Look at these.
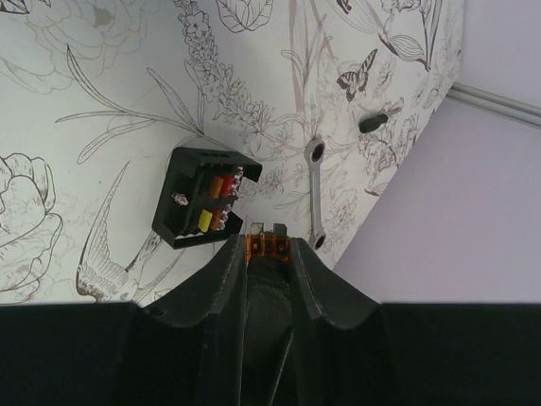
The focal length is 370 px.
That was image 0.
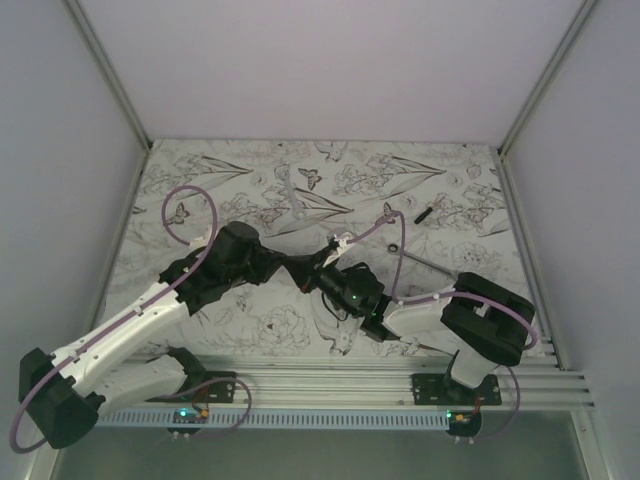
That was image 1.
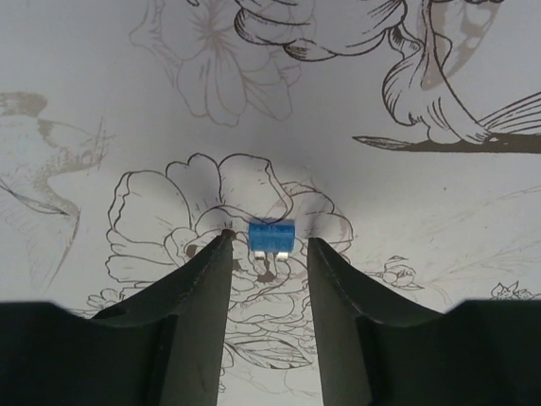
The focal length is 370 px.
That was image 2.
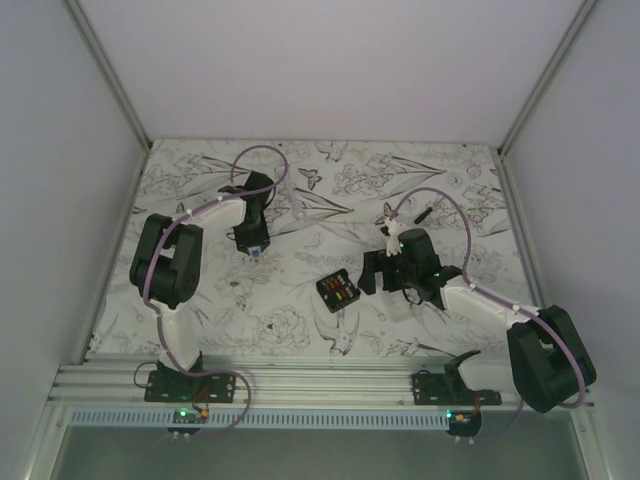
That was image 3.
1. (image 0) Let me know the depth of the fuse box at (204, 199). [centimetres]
I'd say 33.6 centimetres.
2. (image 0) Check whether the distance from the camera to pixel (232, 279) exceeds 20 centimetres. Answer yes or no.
no
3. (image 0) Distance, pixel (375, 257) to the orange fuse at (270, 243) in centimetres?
Best guess: 70.3 centimetres.
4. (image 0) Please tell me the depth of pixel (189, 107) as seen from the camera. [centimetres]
Maybe 30.8 centimetres.
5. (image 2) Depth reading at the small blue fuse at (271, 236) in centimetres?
Estimated at 15.2 centimetres.
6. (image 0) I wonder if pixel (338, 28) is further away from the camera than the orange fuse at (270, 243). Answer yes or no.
yes
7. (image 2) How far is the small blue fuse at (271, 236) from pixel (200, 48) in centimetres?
Just about 7.5 centimetres.
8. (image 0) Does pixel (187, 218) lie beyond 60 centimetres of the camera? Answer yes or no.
no
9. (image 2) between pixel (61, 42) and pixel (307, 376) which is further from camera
The more distant is pixel (307, 376).
